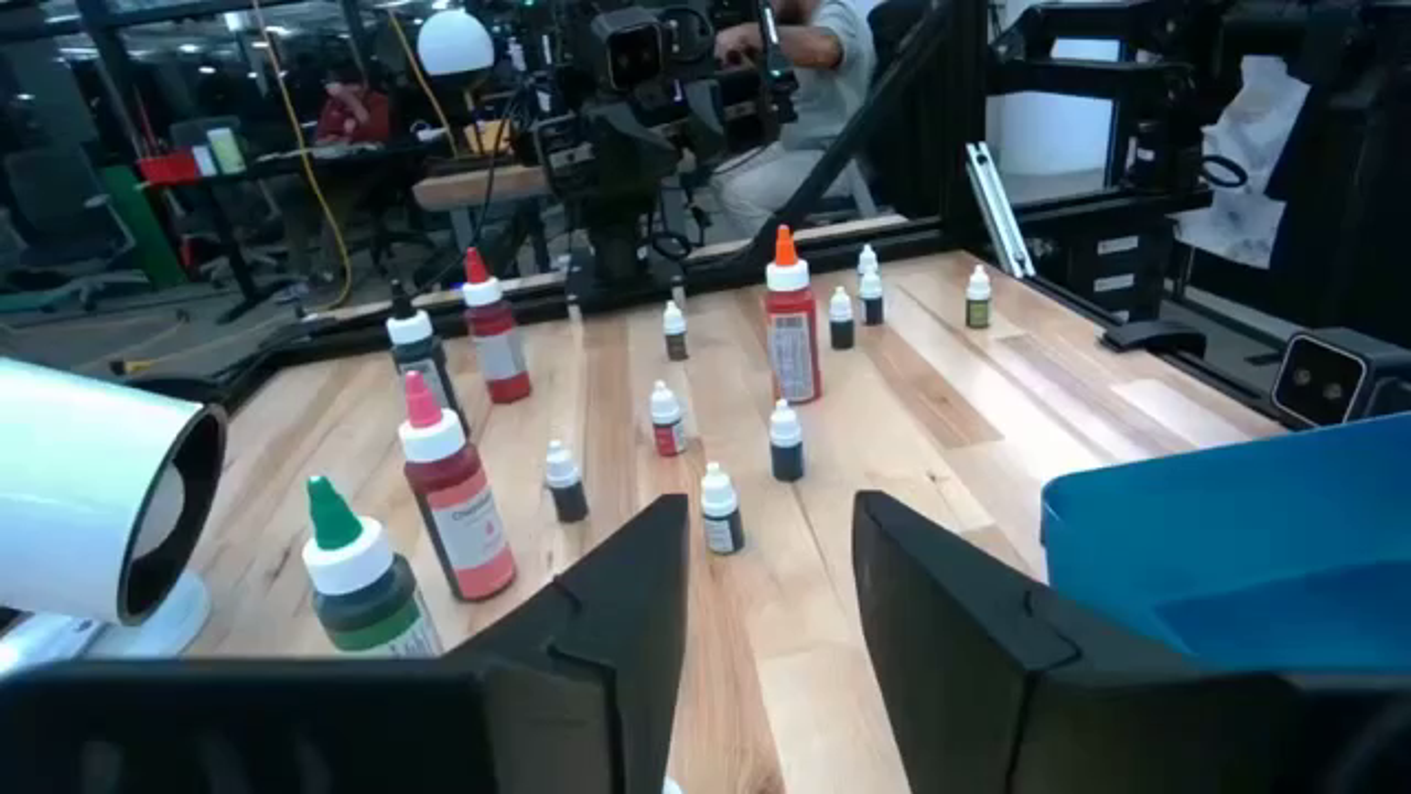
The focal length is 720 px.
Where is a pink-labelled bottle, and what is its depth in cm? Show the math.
Location: (444, 470)
Edge pixels: (406, 376), (493, 593)
Apparent size = sqrt((493 - 406)^2 + (593 - 376)^2) = 234 px
True size: about 11.6 cm
Depth = focal length * true size / apparent size = 720 * 11.6 / 234 = 35.7 cm
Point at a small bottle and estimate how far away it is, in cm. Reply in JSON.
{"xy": [369, 607], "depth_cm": 24.9}
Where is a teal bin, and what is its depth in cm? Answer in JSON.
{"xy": [1231, 543], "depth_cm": 29.0}
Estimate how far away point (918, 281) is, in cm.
69.6
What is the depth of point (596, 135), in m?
0.52
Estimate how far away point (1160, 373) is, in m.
0.47
